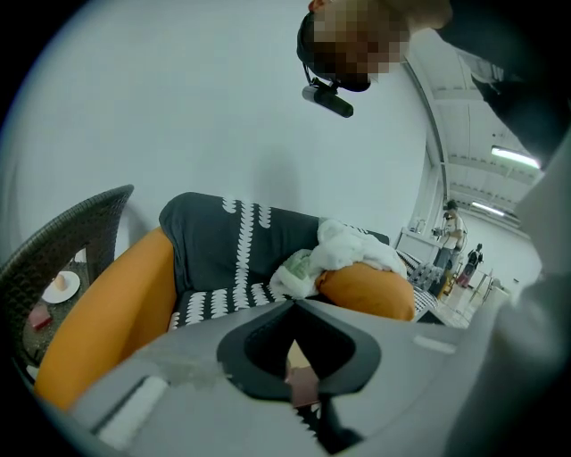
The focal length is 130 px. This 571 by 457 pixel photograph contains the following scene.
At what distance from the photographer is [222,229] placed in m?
0.402

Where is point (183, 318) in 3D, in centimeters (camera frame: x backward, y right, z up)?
(-24.8, -26.6, -21.0)

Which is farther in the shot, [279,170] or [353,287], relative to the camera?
[279,170]

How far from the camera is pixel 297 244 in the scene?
538 millimetres

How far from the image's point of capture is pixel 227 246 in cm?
40.9

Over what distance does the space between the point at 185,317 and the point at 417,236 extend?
6.353 ft

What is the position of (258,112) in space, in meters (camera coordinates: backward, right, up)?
(-0.393, -0.121, 0.449)

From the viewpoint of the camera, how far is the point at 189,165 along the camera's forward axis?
35.9cm

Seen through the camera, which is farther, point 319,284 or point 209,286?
point 319,284

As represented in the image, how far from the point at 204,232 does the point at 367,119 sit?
1040 millimetres

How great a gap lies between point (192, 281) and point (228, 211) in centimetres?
24.9

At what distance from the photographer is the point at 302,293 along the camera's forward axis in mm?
406

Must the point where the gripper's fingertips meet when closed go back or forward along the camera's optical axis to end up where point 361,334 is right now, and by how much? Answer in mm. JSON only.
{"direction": "back", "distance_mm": 55}

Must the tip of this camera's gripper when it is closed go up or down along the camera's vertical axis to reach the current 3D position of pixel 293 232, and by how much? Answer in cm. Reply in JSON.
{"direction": "up", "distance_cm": 5.7}

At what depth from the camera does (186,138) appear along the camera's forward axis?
32.4cm

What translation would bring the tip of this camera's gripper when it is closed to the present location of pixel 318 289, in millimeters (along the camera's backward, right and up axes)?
(-351, 92, -149)

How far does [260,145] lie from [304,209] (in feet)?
1.075

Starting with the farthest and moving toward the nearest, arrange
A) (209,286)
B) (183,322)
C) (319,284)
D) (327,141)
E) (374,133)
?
(374,133) > (327,141) > (319,284) > (209,286) > (183,322)

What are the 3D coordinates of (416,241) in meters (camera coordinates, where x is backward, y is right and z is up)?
(-1.198, 1.406, -0.090)

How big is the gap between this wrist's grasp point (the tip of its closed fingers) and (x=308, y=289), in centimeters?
34.1

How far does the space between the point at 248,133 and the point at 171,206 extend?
357mm

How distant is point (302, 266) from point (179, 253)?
1.248 feet

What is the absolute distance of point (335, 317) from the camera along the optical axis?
0.074 m

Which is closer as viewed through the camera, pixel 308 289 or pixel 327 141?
pixel 308 289

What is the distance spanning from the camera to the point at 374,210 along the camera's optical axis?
2.943 feet

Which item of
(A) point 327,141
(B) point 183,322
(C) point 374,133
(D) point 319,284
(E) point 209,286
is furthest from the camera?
(C) point 374,133

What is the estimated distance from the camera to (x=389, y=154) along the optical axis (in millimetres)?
810
